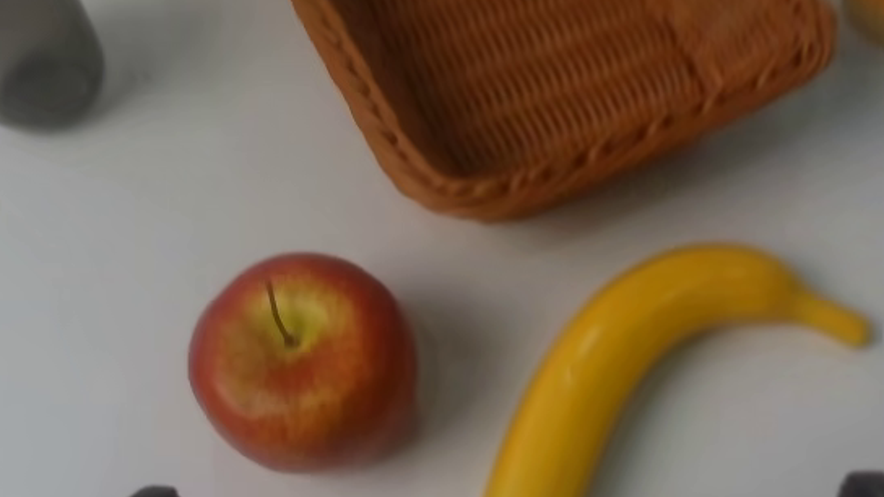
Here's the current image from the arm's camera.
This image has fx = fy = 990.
Input: From the camera, how far is the yellow banana at <616, 390>, in millimeters? No need to be exact. Answer in a sentence.
Output: I'd estimate 387 mm.
Input: Distance, the brown wicker basket at <767, 5> to the yellow banana at <616, 390>, in millimeters? No need to be exact. Answer in a sentence.
Output: They're about 196 mm apart.
Input: Is the brown wicker basket at <767, 5> or is the red apple at <304, 359> the farther one from the camera? Answer in a sentence.
Output: That would be the brown wicker basket.
Input: I need the width of the red apple at <304, 359>. Report lengths in millimeters. No need to be exact. Tell me briefly.
Output: 82 mm, roughly.
